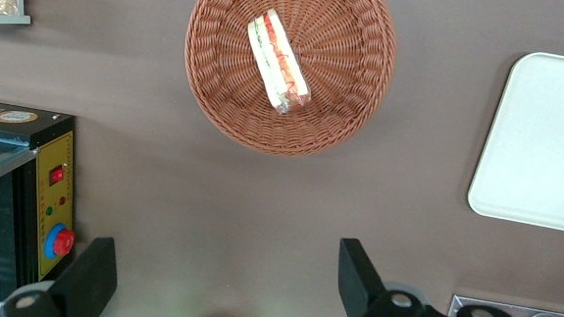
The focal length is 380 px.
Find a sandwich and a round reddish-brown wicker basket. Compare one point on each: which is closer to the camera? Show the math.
Sandwich: at (278, 64), depth ≈ 49.5 cm
Round reddish-brown wicker basket: at (228, 107), depth ≈ 58.9 cm
Compare the depths: 49.5 < 58.9
Closer: sandwich
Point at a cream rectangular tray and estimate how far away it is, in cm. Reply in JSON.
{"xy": [531, 147], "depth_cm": 58.5}
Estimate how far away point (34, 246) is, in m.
0.582
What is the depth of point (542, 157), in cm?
58.8
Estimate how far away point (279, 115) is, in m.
0.599
